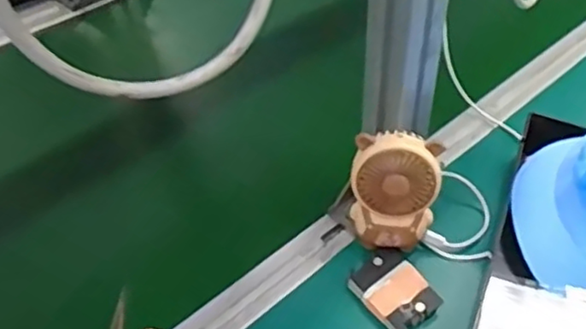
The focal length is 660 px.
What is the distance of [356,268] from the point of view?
55.3 centimetres

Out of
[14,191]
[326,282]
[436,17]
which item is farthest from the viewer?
[14,191]

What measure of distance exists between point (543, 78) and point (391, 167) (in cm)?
33.8

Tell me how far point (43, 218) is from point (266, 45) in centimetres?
34.8

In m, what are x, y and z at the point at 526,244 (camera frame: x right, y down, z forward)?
(0.200, 0.069, 0.540)

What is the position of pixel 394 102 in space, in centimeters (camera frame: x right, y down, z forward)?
(8.3, -4.9, 52.7)

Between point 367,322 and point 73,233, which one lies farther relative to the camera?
point 73,233

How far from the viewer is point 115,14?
0.916m

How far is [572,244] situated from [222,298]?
0.294m

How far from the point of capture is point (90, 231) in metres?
0.698

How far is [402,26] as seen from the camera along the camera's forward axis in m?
0.474

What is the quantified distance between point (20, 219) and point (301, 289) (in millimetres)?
266

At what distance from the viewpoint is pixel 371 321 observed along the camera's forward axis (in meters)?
0.520

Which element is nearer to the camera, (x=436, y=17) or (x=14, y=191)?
(x=436, y=17)

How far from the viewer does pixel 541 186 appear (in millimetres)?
559

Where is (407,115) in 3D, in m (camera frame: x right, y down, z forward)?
(0.096, -0.040, 0.539)

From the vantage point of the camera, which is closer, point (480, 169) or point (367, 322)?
point (367, 322)

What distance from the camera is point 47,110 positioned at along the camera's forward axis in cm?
77.4

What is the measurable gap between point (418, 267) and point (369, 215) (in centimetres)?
6.5

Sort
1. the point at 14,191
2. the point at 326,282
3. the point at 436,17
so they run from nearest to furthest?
the point at 436,17, the point at 326,282, the point at 14,191

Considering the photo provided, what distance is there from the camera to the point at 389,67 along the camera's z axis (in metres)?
0.508

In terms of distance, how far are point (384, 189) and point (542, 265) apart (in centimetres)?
15.3

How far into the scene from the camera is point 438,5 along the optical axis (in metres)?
0.475
